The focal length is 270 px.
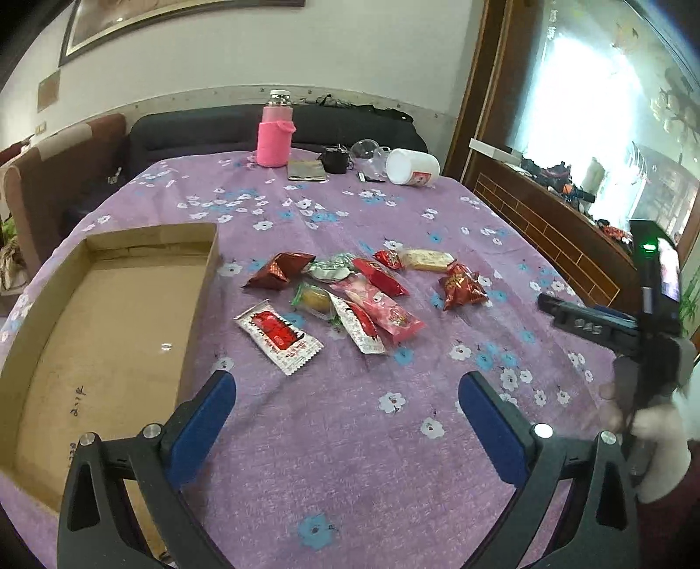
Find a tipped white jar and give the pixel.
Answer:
[411, 166]

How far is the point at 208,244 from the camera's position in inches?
10.78

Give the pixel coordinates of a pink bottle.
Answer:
[276, 131]

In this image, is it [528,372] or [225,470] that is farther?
[528,372]

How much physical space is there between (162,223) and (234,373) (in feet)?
0.908

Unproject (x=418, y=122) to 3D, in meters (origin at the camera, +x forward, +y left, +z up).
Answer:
(1.546, -0.492, 1.191)

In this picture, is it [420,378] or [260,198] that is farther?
[260,198]

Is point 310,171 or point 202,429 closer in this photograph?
point 202,429

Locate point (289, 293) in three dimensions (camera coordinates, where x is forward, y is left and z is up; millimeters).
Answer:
(264, 58, 1)

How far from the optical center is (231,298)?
0.800ft

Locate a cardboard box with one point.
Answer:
(101, 332)

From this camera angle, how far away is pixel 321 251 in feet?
1.054

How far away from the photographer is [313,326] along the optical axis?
0.781ft

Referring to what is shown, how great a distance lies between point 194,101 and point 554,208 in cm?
199.9

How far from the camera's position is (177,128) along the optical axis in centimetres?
106.7

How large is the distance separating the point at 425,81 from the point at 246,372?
1.991 metres

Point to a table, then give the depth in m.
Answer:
(350,459), 0.155 m

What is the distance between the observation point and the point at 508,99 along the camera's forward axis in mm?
1028

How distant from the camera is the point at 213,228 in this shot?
0.264 m

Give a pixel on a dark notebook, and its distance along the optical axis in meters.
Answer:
(306, 170), 0.540 meters

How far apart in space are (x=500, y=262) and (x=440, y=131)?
170.3 cm

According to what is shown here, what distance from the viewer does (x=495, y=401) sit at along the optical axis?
0.082 meters

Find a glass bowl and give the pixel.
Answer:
(366, 151)
